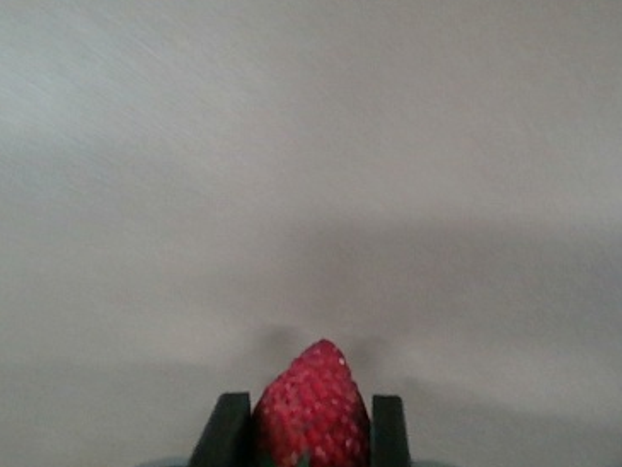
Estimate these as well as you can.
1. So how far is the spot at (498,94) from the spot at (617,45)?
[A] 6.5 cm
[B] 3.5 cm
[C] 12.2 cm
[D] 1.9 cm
[B] 3.5 cm
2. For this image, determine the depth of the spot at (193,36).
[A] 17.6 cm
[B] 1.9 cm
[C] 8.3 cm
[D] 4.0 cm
[A] 17.6 cm
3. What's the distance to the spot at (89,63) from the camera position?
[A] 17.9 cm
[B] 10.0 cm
[A] 17.9 cm
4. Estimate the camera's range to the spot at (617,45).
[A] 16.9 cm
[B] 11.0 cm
[A] 16.9 cm
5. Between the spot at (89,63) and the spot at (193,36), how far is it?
2.9 cm
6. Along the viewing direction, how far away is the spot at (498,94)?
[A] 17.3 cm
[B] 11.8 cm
[A] 17.3 cm
